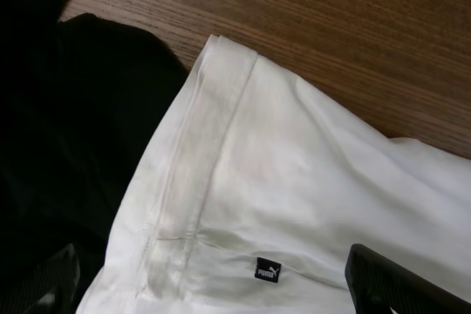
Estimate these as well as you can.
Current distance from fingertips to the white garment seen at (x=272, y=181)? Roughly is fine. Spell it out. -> one hundred three millimetres
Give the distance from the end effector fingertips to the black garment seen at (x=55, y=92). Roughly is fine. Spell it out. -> one hundred thirty-four millimetres
